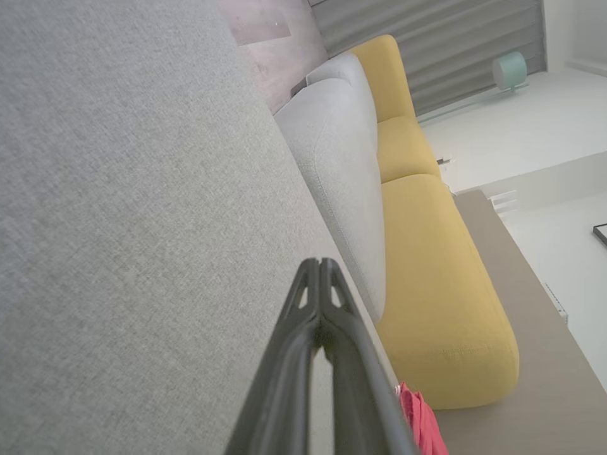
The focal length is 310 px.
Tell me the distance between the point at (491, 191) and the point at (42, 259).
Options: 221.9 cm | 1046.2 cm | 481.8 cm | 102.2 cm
221.9 cm

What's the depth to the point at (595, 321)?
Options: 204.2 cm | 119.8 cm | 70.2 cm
119.8 cm

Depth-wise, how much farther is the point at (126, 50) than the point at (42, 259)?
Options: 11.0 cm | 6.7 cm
6.7 cm

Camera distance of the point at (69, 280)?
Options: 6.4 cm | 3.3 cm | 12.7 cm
12.7 cm

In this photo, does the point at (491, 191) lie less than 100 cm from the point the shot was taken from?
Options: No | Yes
No

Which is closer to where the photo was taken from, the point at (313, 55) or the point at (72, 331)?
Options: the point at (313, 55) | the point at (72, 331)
the point at (72, 331)

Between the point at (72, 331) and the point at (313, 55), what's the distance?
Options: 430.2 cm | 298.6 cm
298.6 cm

